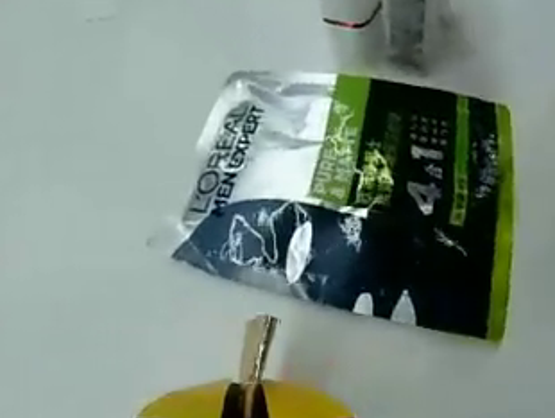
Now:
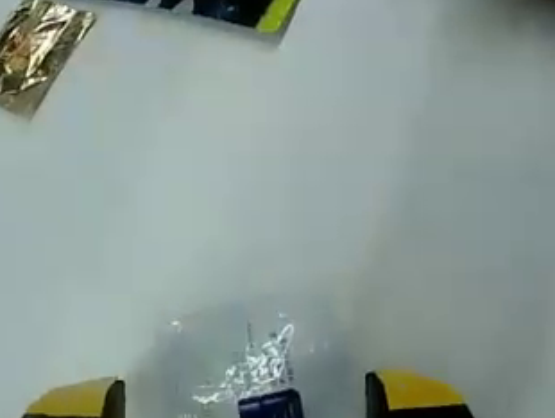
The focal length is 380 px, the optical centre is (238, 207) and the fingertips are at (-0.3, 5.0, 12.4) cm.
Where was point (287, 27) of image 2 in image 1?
[506, 318]
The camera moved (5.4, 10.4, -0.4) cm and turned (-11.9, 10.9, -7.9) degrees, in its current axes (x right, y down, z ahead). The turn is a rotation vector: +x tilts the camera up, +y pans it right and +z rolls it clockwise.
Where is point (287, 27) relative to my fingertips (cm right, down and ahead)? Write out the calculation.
In image 1: (506, 318)
Lens distortion: too large to triangulate
Depth ~ 14.4 cm
Right of the camera ~ 2.0 cm
Down from the camera ~ -7.4 cm
From the fingertips = (right, down, depth) - fingertips = (2.0, -7.4, 14.4) - (-0.3, 5.0, 12.4) = (2.3, -12.4, 2.0) cm
Between the fingers? no
